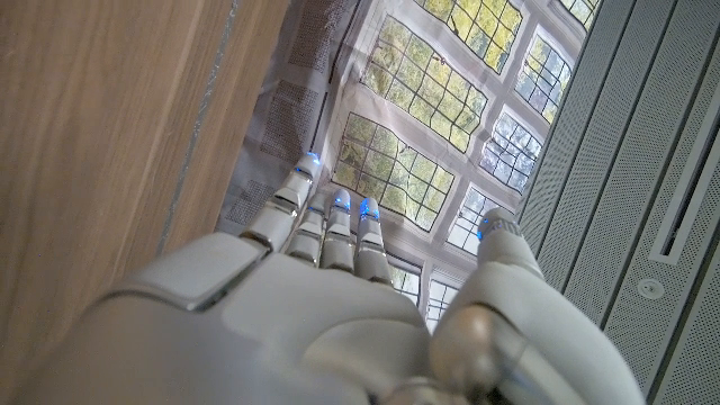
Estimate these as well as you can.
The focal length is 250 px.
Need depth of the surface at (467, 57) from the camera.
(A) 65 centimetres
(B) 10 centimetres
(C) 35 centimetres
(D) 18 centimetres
(A) 65 centimetres

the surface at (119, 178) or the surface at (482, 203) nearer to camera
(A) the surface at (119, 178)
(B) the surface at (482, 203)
(A) the surface at (119, 178)

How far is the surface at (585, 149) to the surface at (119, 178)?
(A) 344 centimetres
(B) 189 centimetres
(B) 189 centimetres

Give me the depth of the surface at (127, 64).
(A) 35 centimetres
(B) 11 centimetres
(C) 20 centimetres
(C) 20 centimetres

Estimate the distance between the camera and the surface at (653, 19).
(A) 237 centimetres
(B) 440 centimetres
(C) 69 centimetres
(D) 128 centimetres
(D) 128 centimetres

